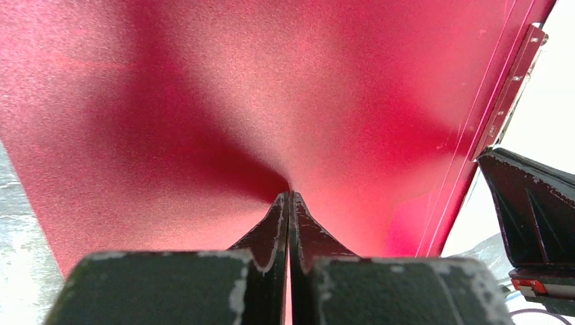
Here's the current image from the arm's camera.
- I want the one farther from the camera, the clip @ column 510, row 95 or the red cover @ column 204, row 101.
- the clip
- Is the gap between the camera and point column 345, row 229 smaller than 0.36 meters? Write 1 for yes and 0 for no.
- 1
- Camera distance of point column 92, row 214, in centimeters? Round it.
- 11 centimeters
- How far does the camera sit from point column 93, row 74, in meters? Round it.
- 0.09 meters
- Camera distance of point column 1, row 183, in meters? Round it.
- 0.09 meters
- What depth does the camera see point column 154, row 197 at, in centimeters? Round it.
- 12 centimeters
